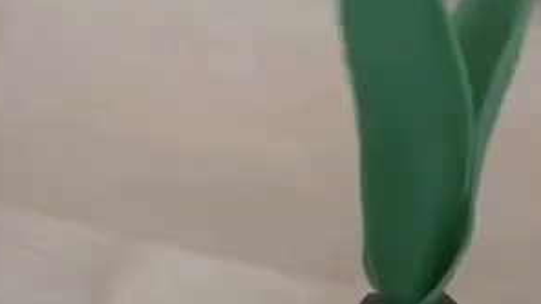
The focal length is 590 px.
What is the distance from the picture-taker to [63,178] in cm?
26.4

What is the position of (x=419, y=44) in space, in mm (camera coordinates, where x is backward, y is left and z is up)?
(-96, -25, 17)

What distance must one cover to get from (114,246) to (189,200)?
36 millimetres

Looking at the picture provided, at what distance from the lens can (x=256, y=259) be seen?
0.244 m

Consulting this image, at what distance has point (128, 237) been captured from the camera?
25.3 centimetres

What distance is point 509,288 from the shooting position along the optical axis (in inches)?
8.99

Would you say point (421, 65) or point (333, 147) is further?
point (333, 147)

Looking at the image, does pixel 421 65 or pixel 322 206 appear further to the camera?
pixel 322 206

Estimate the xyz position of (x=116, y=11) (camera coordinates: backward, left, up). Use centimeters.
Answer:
(-28.3, 6.7, 6.2)

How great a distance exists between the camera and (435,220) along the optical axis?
0.316 feet

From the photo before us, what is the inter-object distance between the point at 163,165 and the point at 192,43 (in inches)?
2.24

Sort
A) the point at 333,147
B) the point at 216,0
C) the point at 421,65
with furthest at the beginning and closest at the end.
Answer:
the point at 216,0 > the point at 333,147 > the point at 421,65

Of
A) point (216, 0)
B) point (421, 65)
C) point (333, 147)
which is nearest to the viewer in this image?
point (421, 65)

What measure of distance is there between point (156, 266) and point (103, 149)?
0.056 metres

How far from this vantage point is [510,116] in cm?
24.9

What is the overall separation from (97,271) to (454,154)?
19.1 centimetres

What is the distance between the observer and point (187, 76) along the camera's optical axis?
0.271 m

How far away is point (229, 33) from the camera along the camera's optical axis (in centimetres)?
27.4

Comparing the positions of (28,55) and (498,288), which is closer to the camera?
(498,288)

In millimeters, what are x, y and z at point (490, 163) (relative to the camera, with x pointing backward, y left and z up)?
(-244, -95, -5)

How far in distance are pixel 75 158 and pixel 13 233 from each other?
40 millimetres

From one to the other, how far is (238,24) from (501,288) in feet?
0.533

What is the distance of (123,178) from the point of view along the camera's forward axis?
26.1 centimetres
